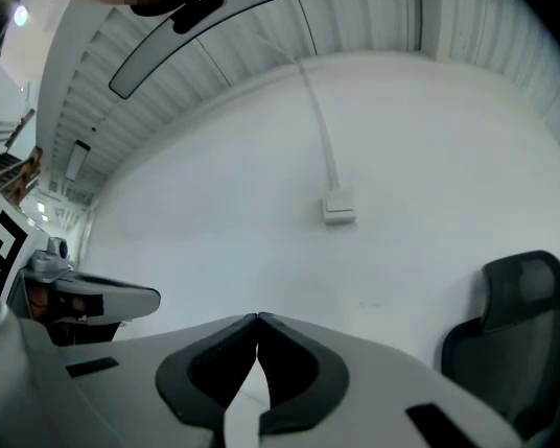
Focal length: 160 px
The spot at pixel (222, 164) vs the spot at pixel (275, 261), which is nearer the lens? The closer one is the spot at pixel (275, 261).
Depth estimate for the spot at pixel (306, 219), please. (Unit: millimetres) About 475 mm from the camera.
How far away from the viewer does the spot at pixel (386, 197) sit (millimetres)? About 426 mm from the camera.
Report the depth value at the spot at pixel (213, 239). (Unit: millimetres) 554 mm, roughly.
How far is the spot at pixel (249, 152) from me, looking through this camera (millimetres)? 646 mm.
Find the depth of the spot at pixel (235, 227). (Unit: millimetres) Depth: 542 mm.
